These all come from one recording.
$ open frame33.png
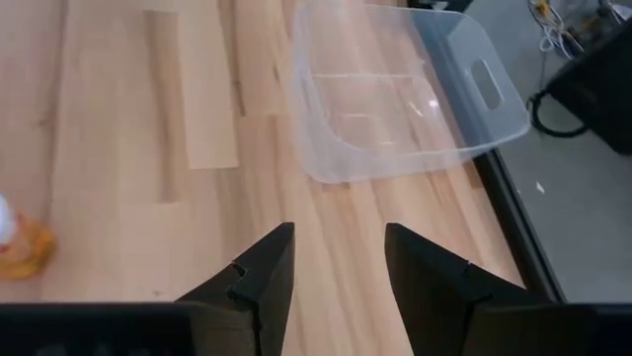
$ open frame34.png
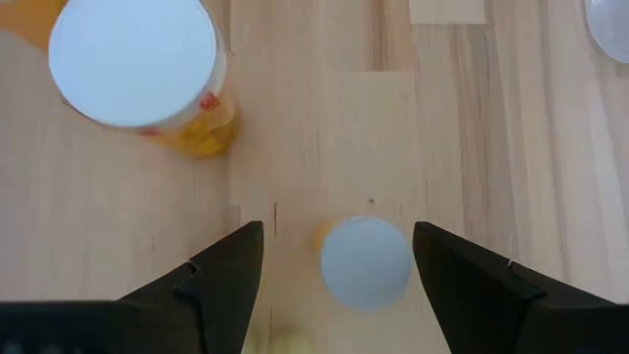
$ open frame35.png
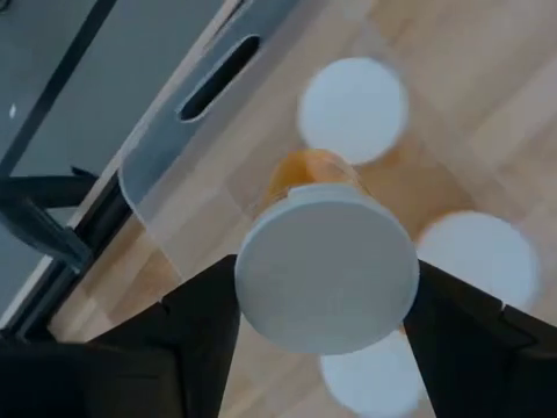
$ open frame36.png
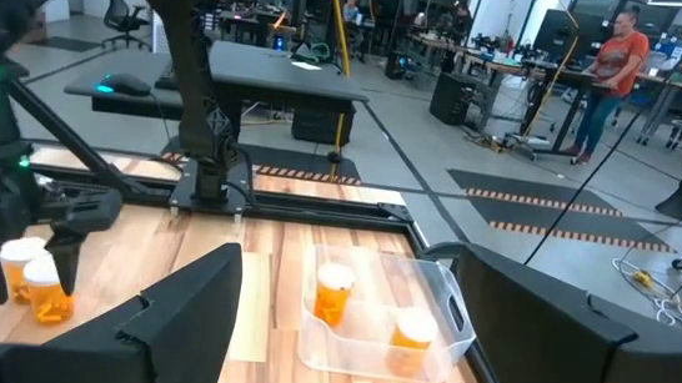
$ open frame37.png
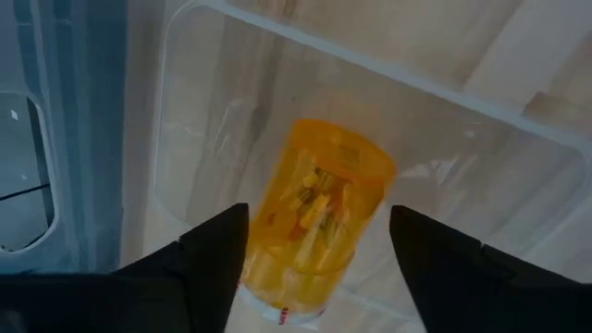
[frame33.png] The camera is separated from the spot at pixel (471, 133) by 34.0 centimetres.
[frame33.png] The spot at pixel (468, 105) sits 32.8 centimetres from the camera.
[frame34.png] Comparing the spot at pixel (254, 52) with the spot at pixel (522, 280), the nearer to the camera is the spot at pixel (522, 280).
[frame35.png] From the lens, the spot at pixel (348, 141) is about 15.7 centimetres away.
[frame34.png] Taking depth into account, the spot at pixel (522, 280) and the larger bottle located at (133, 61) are 10.8 centimetres apart.
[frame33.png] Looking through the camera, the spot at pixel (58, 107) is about 25.3 centimetres away.
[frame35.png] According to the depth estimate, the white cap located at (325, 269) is 8.7 centimetres from the camera.
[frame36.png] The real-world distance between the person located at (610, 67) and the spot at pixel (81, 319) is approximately 447.6 centimetres.
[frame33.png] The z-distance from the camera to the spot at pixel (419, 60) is 39.3 centimetres.
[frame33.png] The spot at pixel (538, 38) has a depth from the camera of 210.1 centimetres.
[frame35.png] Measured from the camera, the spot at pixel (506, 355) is 5.9 centimetres away.
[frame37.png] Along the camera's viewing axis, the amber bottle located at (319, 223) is 10.8 centimetres out.
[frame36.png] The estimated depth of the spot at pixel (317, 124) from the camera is 336.9 centimetres.
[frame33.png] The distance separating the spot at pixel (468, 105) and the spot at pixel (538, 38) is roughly 238.0 centimetres.
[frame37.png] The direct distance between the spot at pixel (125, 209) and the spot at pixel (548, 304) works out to 18.5 centimetres.
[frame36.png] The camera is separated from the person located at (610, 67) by 376.4 centimetres.
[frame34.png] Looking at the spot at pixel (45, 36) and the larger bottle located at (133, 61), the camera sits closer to the larger bottle located at (133, 61).
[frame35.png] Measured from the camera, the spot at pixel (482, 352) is 6.5 centimetres away.
